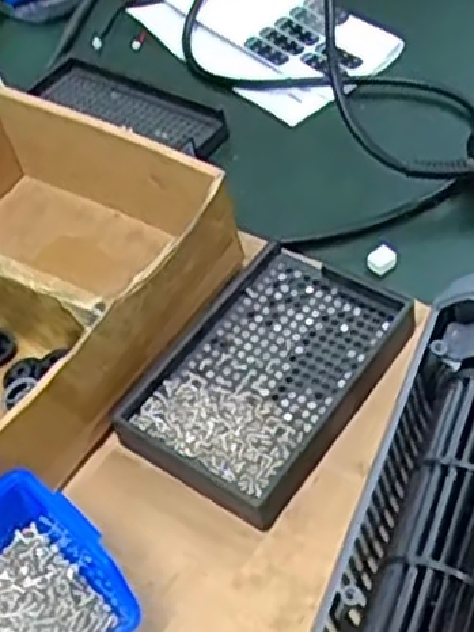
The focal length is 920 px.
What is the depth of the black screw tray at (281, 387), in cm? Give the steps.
Endpoints: (341, 273), (183, 483)
Physical span ≈ 13.1 cm
Apparent span = √((341 - 183)² + (483 - 273)²) = 263 px
Distance from the camera = focal length · physical span / apparent span = 920 · 13.1 / 263 = 45.8 cm
